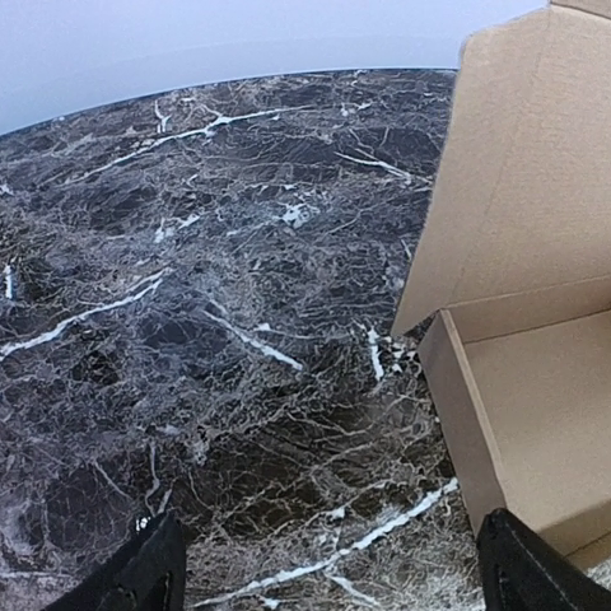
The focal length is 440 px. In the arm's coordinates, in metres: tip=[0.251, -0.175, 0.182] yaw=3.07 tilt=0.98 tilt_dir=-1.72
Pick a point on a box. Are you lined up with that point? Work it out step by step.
Box: at (586, 387)
Where the gripper would land if lowered vertically: (306, 546)
Offset right in the picture ≈ 0.221 m
Offset up in the picture ≈ 0.101 m
Picture right, in the arm's axes = (cos(yaw), sin(yaw)) = (cos(3.07), sin(3.07)) = (-0.997, 0.072)
Picture up, in the arm's axes = (-sin(yaw), cos(yaw)) = (-0.072, -0.997)
Move = offset right * picture right + offset up * picture up = 0.221 * (-0.997, 0.072) + 0.101 * (-0.072, -0.997) = (-0.228, -0.085) m
New position = tip + move = (0.251, -0.175) + (-0.228, -0.085) = (0.023, -0.260) m
Distance to move = sqrt((-0.228)^2 + (-0.085)^2) = 0.243 m
Lined up (within 0.02 m)? 0.243 >= 0.02, so no
